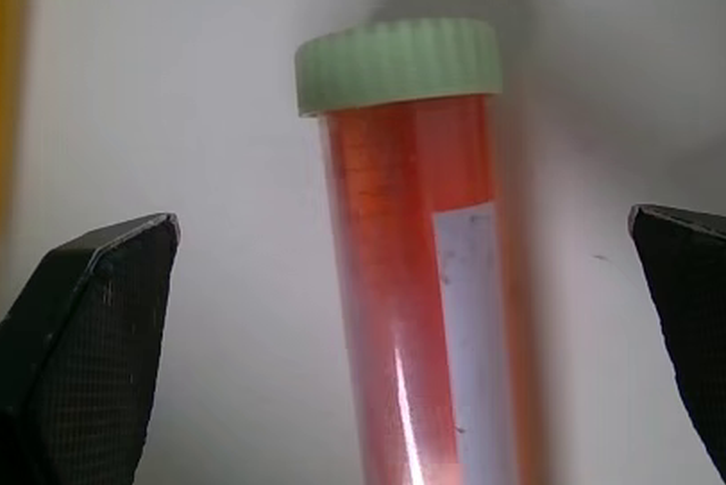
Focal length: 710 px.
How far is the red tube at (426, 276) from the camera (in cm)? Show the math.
True size ≈ 2.8 cm
Endpoints: (340, 283), (504, 270)
Size in the image = √((504 - 340)² + (283 - 270)²) = 165 px
Depth = focal length · true size / size in the image = 710 · 2.8 / 165 = 12.0 cm
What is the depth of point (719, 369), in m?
0.081
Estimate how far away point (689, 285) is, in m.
0.088
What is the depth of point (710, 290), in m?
0.082
